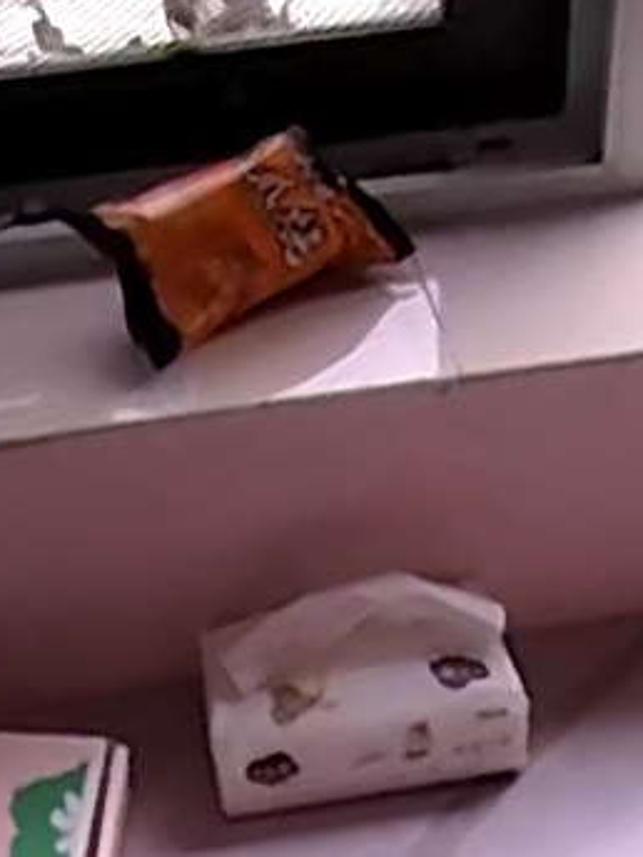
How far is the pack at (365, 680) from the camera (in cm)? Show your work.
Edges: (205, 713), (514, 661)
Physical size ≈ 15.8 cm
Apparent size = √((514 − 205)² + (713 − 661)²) = 313 px
Focal length ≈ 1540 px
Depth = focal length × physical size / apparent size = 1540 × 15.8 / 313 = 77.7 cm
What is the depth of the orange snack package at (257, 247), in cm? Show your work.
Edges: (128, 333), (391, 215)
Physical size ≈ 14.3 cm
Apparent size = √((391 − 128)² + (333 − 215)²) = 288 px
Depth = focal length × physical size / apparent size = 1540 × 14.3 / 288 = 76.5 cm
